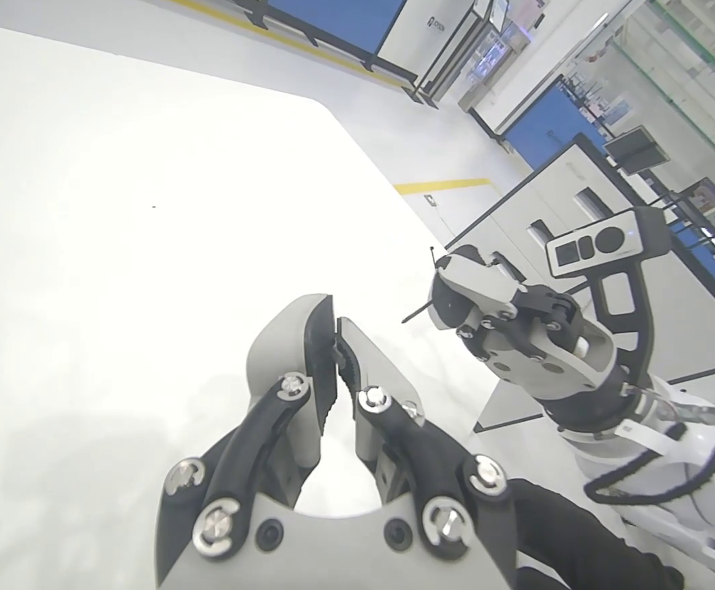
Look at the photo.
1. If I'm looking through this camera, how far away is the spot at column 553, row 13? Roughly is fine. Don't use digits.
Three hundred twenty-one centimetres
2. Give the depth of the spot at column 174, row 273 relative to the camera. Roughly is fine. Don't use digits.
Twenty-four centimetres
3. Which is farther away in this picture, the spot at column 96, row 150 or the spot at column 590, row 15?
The spot at column 590, row 15
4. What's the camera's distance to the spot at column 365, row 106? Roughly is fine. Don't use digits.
Two hundred thirty-nine centimetres
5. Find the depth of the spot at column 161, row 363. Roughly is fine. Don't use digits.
Twenty centimetres
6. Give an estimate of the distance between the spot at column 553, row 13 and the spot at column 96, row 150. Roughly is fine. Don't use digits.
Four hundred forty-six centimetres
